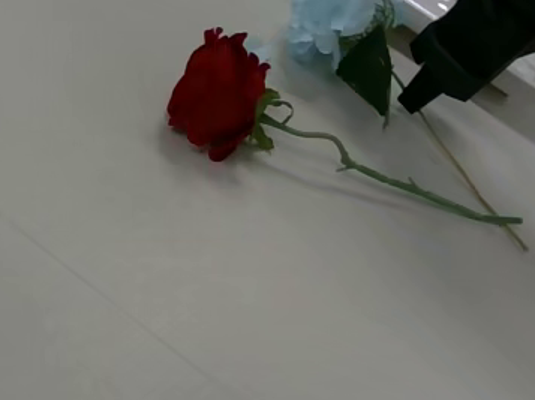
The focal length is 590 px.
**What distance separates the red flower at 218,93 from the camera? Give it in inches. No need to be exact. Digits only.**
16

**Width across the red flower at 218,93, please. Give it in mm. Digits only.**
57

